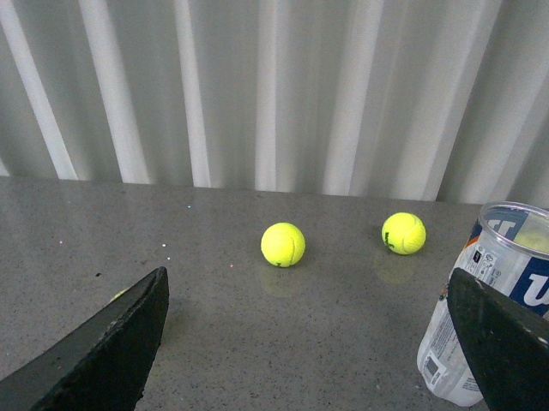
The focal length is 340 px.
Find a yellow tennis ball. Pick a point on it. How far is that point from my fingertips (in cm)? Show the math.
Where the fingertips would meet: at (304, 282), depth ≈ 10.2 cm
Yellow tennis ball: at (283, 240), depth ≈ 50.9 cm
Ahead = object depth − fingertip depth = 50.9 − 10.2 = 40.7 cm
Right of the fingertips ≈ 0.5 cm
Down from the fingertips ≈ 2.2 cm
Distance = √(ahead² + right² + down²) = √(40.7² + 0.5² + 2.2²) = 40.8 cm
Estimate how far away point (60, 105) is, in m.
0.665
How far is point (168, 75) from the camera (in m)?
0.644
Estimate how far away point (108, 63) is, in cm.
60.6
